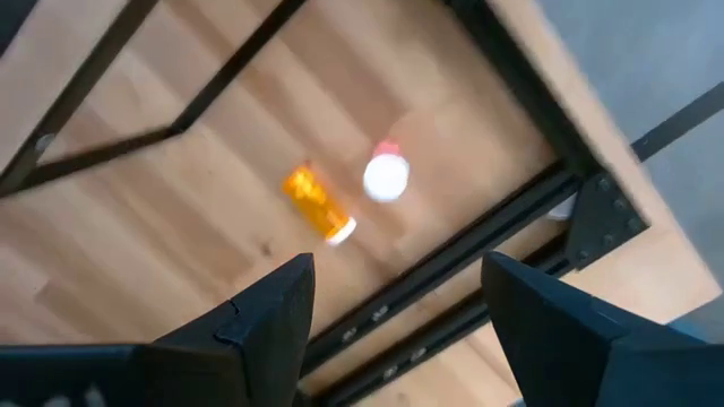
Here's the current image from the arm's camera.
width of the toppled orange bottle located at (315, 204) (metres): 0.03
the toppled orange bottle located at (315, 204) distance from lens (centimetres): 29
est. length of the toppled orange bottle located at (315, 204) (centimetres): 7
